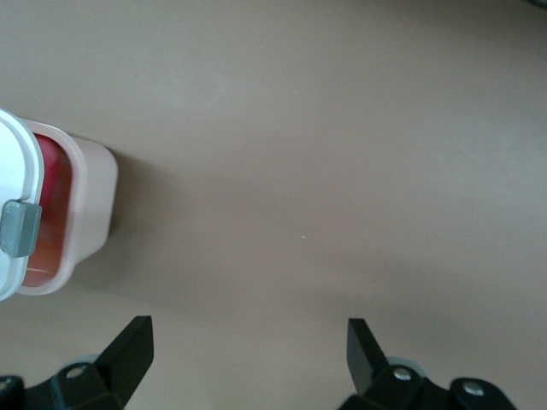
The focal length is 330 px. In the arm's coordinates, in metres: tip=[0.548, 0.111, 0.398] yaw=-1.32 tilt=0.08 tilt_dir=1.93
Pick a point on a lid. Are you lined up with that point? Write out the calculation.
Lid: pixel (21, 161)
Spot straight below the gripper: (285, 212)
Gap right in the image: about -0.276 m
Gap up in the image: about 0.085 m
Image right, in the arm's axes = (cos(yaw), sin(yaw)) = (cos(-1.32), sin(-1.32)) = (0.248, -0.969)
Image up, in the arm's axes = (-sin(yaw), cos(yaw)) = (0.969, 0.248)
Move = gap right * image right + gap up * image up = -0.276 * (0.248, -0.969) + 0.085 * (0.969, 0.248) = (0.014, 0.289) m
New position = tip + move = (0.548, 0.111) + (0.014, 0.289) = (0.562, 0.400) m
Length of the move = sqrt(0.014^2 + 0.289^2) = 0.289 m
Lined up (within 0.02 m)? 0.289 >= 0.02, so no
